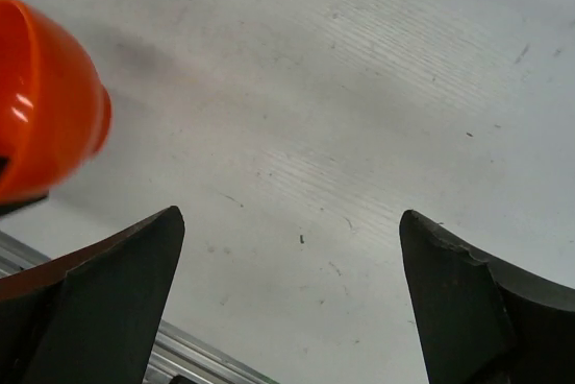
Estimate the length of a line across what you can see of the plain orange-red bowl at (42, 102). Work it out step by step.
Actual span ≈ 9.0 cm
Edges: (42, 15), (42, 192)
Span in pixels = 192 − 15 = 177 px
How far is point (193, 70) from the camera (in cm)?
34.5
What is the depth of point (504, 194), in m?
0.326
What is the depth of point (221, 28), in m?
0.332
